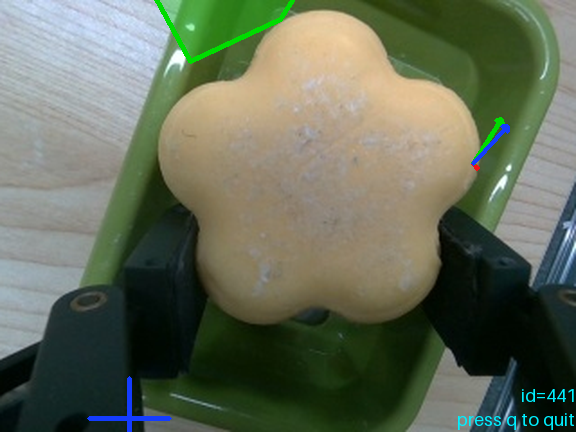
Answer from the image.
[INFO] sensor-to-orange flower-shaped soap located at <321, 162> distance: 7.2 cm
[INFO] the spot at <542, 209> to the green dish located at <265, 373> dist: 11.3 cm
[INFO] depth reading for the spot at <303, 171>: 7.3 cm
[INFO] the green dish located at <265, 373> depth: 12.1 cm
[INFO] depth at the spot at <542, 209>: 14.1 cm
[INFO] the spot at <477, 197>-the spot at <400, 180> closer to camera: the spot at <400, 180>
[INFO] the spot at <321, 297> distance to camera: 7.8 cm
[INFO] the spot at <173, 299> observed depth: 6.9 cm
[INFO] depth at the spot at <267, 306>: 7.9 cm
